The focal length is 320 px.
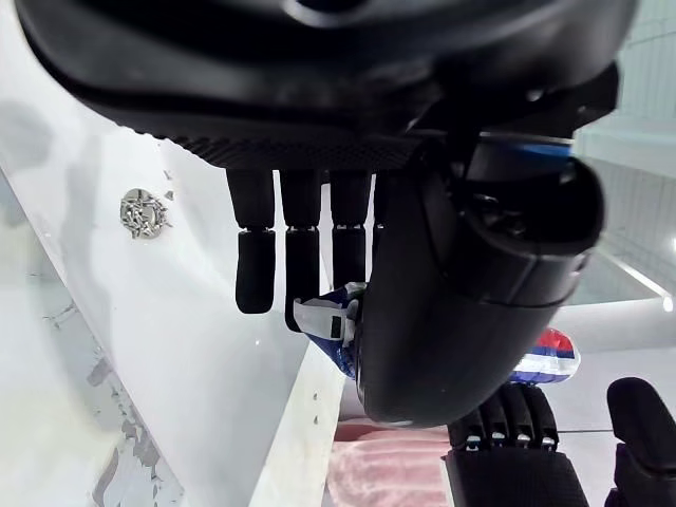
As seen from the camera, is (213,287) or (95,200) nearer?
(95,200)

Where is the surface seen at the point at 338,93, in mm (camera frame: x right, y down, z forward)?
(-2, -25, 46)

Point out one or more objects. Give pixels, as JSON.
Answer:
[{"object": "tube", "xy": [327, 323]}]

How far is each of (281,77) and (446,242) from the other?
0.034m

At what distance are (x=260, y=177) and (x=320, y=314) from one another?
2.43 inches

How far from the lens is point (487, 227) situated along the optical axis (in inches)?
1.82

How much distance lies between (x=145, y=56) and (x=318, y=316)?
0.109 meters

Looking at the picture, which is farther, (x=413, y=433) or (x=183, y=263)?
(x=413, y=433)

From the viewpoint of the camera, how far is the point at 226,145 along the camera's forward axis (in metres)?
0.077

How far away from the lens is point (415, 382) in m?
0.069

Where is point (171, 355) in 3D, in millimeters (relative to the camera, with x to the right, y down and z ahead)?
(-178, 89, 314)

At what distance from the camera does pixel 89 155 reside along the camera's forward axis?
280 millimetres

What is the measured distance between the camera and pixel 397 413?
0.082 metres

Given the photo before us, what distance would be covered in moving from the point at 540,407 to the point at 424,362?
184 millimetres

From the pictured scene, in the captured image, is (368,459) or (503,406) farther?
(368,459)

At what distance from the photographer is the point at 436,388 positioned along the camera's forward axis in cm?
6.8

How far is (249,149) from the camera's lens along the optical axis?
79 millimetres

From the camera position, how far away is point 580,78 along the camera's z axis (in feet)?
0.137
